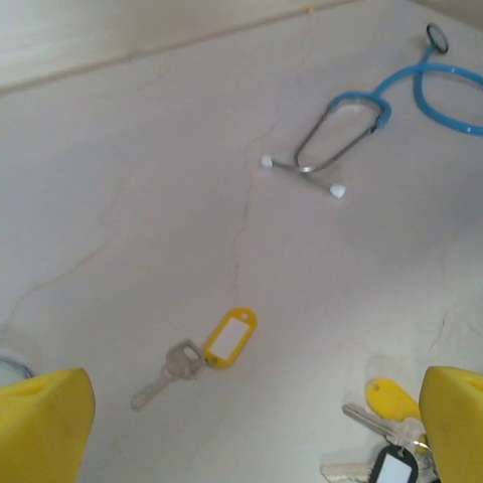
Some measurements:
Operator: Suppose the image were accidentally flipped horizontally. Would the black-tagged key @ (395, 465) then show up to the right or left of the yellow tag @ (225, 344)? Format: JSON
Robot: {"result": "left"}
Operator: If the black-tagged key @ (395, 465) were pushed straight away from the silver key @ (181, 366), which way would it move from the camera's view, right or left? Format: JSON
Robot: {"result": "right"}
